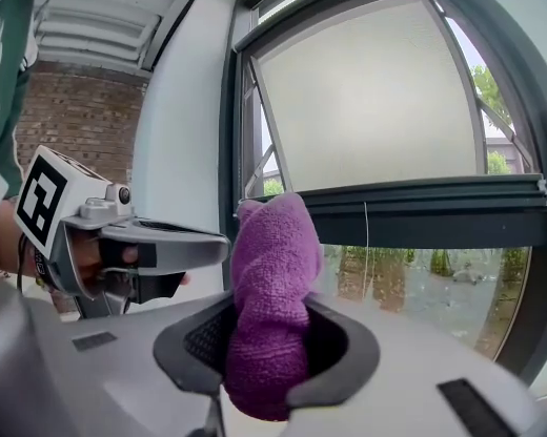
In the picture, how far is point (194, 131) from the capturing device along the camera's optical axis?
46.1 cm

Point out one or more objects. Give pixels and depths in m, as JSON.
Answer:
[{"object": "cloth", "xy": [271, 292], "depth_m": 0.065}]

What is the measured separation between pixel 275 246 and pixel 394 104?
0.61m

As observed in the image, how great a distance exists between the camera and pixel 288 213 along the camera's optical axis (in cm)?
9.5

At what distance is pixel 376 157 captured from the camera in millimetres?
461

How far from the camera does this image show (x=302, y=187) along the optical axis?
26.69 inches

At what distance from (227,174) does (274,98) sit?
431 mm

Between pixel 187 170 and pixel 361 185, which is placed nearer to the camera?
pixel 361 185

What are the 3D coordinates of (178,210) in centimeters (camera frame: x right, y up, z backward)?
(-28.8, 2.2, -43.8)

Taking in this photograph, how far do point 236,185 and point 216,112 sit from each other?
0.31m

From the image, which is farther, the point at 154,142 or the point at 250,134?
the point at 250,134

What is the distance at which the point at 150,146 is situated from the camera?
0.36 m

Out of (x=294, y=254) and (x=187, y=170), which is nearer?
(x=294, y=254)

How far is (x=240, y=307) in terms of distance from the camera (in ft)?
0.24

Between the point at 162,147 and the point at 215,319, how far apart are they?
507 mm

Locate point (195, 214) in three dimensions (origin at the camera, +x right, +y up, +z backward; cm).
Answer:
(-25.2, 1.0, -48.1)

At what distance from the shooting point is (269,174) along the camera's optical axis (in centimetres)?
67.5

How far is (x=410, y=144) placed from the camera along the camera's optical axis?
1.244 ft
